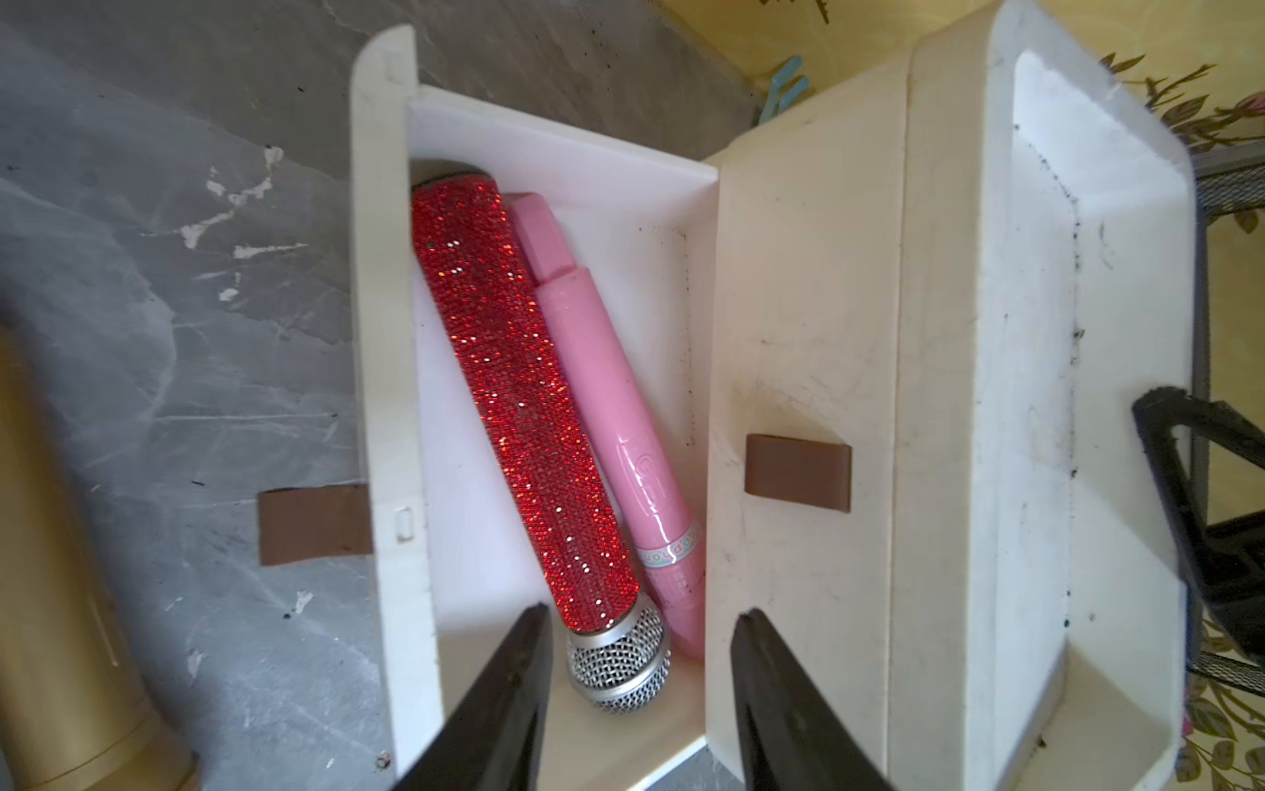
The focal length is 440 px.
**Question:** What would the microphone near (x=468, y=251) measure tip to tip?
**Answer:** Around 22.1 centimeters

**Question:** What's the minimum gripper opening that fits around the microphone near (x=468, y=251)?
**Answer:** Around 3.6 centimeters

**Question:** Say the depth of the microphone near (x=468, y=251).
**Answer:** Around 16.7 centimeters

